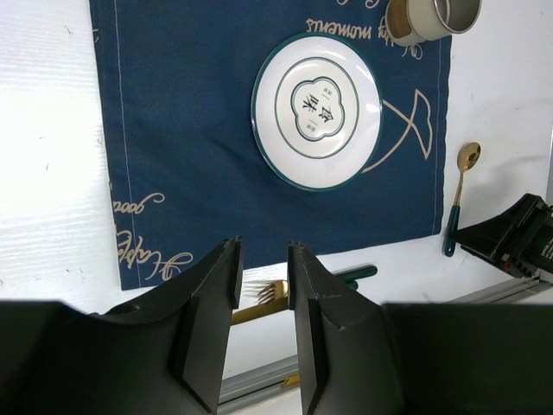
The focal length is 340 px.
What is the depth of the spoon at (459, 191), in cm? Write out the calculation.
Physical size ≈ 17.2 cm
Edges: (444, 248), (472, 143)
Apparent size = √((472 − 444)² + (248 − 143)²) = 109 px
Depth = focal length × physical size / apparent size = 340 × 17.2 / 109 = 53.7 cm
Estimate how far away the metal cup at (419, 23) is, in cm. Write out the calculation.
Physical size ≈ 10.1 cm
Edges: (385, 23), (474, 23)
Apparent size = 474 − 385 = 89 px
Depth = focal length × physical size / apparent size = 340 × 10.1 / 89 = 38.6 cm
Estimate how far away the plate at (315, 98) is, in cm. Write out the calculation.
Physical size ≈ 17.9 cm
Edges: (316, 35), (316, 190)
Apparent size = 190 − 35 = 155 px
Depth = focal length × physical size / apparent size = 340 × 17.9 / 155 = 39.3 cm
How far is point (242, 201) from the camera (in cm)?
38.4
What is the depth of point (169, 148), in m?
0.341
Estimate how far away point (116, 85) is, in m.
0.313
